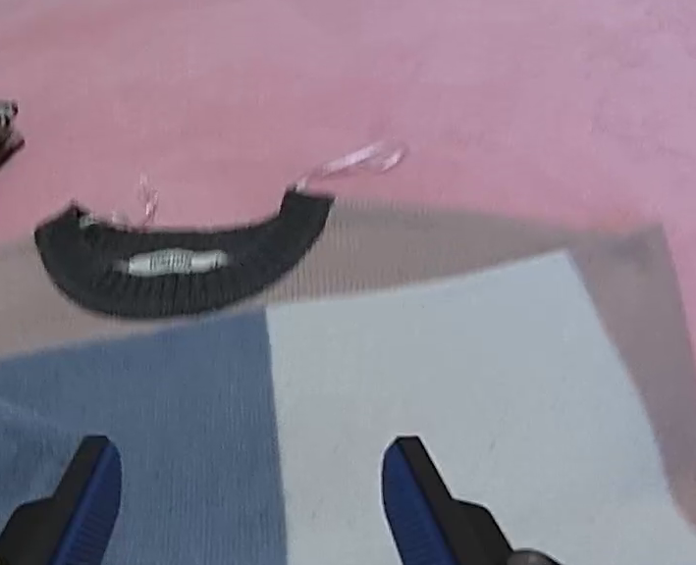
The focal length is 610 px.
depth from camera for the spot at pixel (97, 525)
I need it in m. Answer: 0.099 m from the camera.
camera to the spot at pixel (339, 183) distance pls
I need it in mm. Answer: Its depth is about 344 mm.
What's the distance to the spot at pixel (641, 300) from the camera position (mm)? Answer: That's 250 mm.
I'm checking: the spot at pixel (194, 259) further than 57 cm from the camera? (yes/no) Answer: no
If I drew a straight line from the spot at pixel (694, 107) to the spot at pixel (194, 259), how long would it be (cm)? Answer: Roughly 34.9 cm in a straight line.
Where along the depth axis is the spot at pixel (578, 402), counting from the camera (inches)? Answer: Somewhere near 8.9 in.
